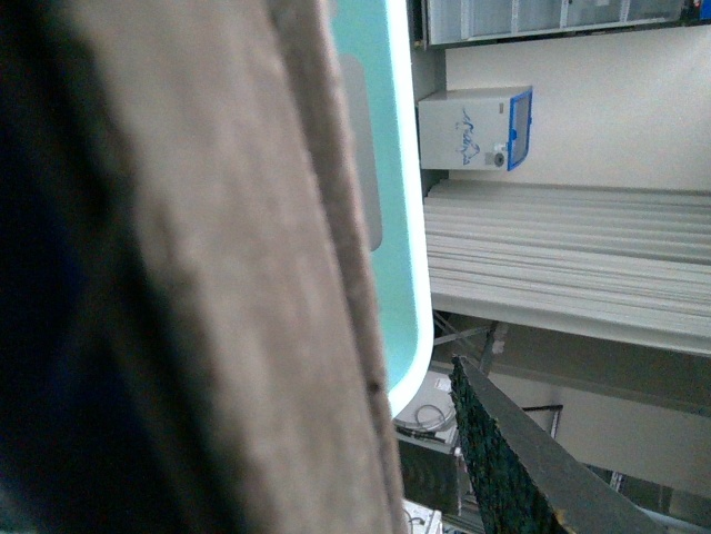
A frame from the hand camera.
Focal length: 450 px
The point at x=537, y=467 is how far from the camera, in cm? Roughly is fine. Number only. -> 7
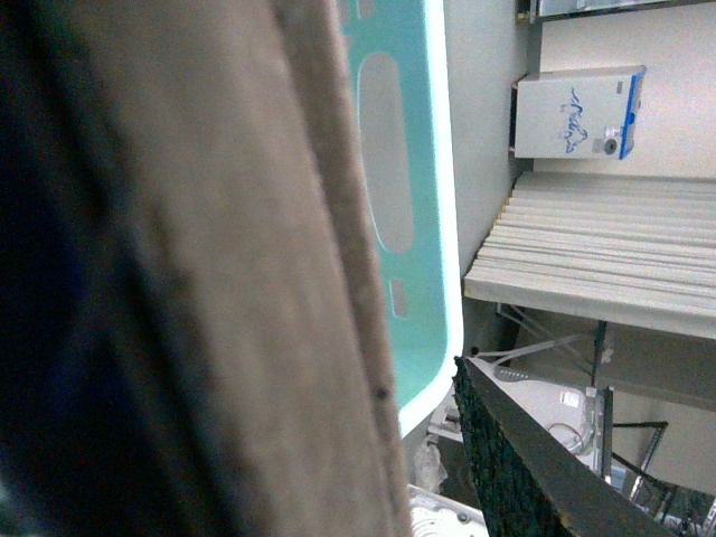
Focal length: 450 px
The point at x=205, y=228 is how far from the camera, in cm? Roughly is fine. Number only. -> 9
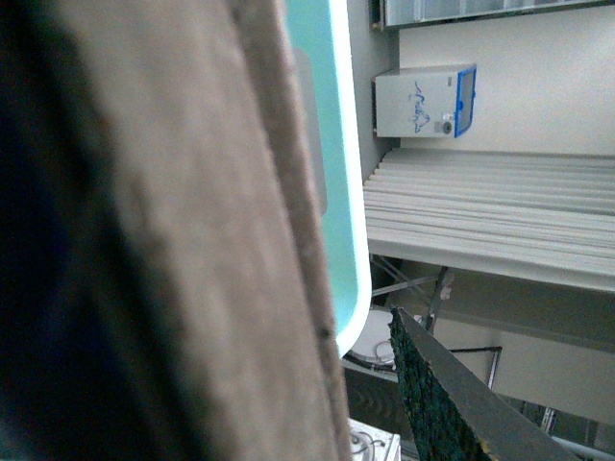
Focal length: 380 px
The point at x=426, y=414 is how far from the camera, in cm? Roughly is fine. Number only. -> 8
